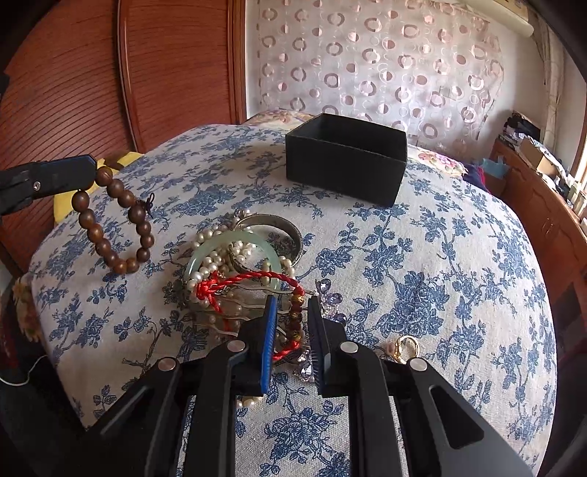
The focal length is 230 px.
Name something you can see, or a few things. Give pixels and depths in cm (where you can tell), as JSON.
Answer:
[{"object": "red cord bracelet", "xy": [249, 280]}, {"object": "floral bedspread", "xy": [421, 257], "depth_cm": 18.0}, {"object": "gold ring", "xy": [407, 345]}, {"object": "open black box", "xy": [347, 157], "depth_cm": 20.6}]

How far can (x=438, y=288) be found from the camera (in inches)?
6.19

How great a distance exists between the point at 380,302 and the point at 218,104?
1.34 metres

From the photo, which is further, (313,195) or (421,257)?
(313,195)

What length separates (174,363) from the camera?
2.53 inches

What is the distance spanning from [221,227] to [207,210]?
0.04 m

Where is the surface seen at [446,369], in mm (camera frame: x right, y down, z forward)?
(105, 84, 111)

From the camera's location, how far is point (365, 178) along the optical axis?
21.3cm

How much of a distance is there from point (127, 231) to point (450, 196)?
0.41m

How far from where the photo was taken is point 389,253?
0.600 ft

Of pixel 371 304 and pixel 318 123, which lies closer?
pixel 371 304

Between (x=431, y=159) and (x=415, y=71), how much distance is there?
1002mm

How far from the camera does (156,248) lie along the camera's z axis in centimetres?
18.2

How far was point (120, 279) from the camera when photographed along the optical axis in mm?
156

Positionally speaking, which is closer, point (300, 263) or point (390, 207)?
point (300, 263)

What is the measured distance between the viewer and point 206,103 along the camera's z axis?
0.98 m

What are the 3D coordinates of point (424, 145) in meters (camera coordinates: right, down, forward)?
(1.207, -0.935, 1.651)

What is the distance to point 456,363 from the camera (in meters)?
0.11
